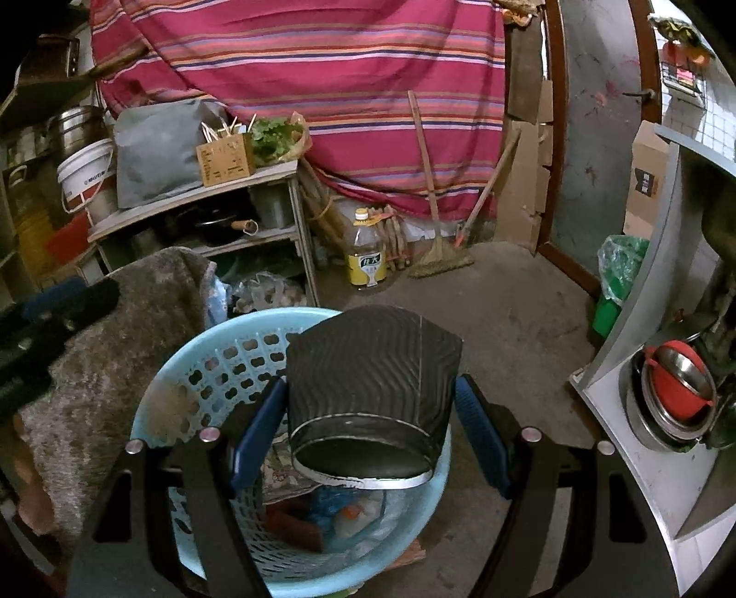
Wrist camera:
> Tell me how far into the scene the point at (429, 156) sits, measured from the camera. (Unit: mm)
1120 millimetres
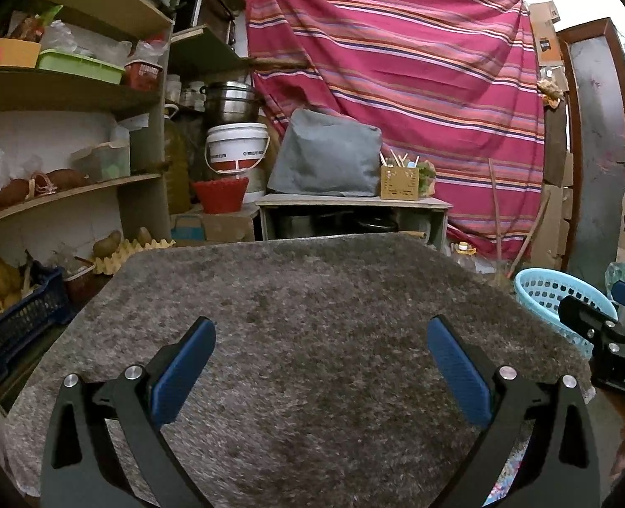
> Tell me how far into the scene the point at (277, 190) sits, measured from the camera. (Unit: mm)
1151 millimetres
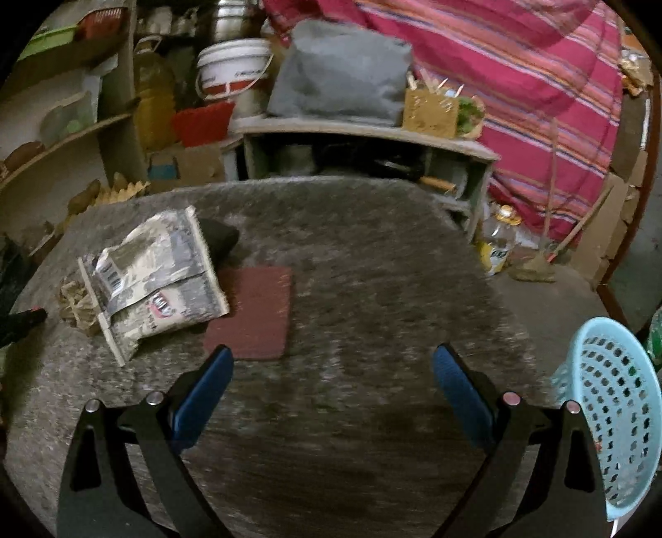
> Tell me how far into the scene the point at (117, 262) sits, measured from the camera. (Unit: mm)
149 millimetres
